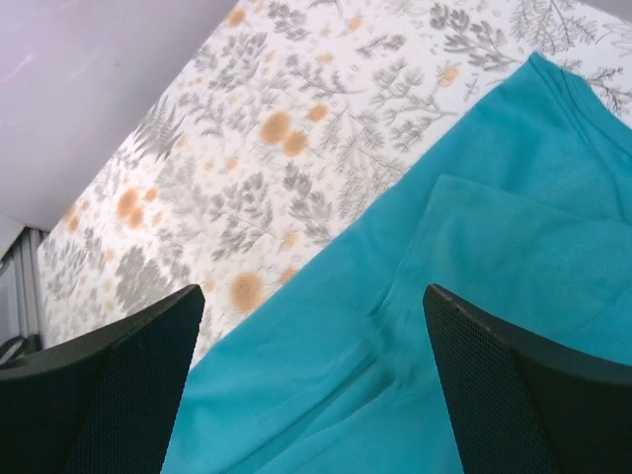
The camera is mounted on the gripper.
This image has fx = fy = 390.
The spot at (186, 454) or the spot at (323, 39): which one is nearer the camera? Comparing the spot at (186, 454) with the spot at (323, 39), the nearer to the camera is the spot at (186, 454).
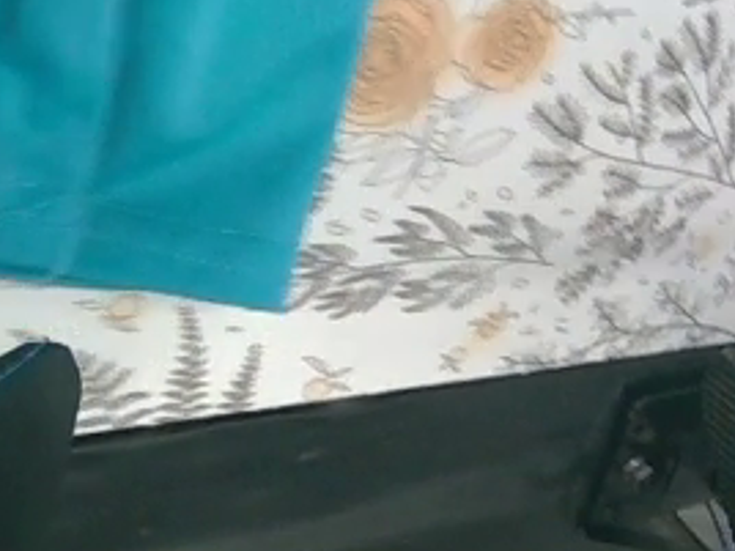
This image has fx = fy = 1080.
The spot at (113, 420) or the spot at (149, 135): which one is nearer the camera? Comparing the spot at (113, 420) with the spot at (149, 135), the nearer to the camera is the spot at (149, 135).
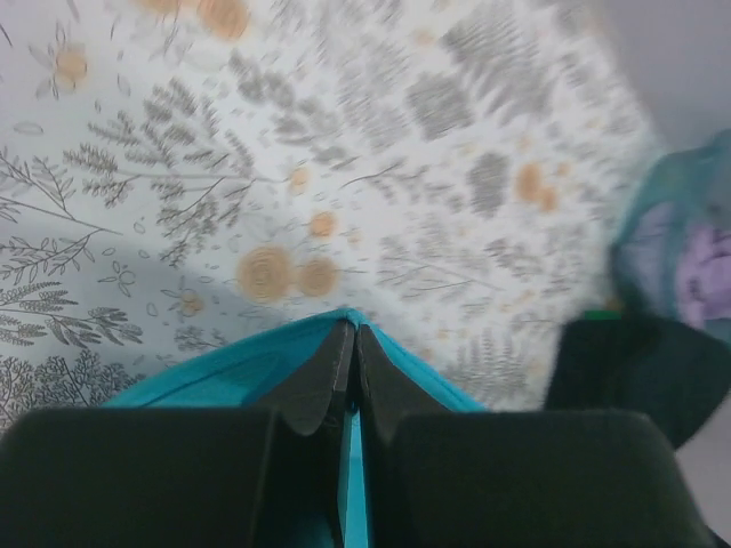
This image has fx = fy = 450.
The spot at (49, 131) or the spot at (594, 146): which one is nearer the camera? Comparing the spot at (49, 131) with the spot at (594, 146), the nearer to the camera is the spot at (49, 131).
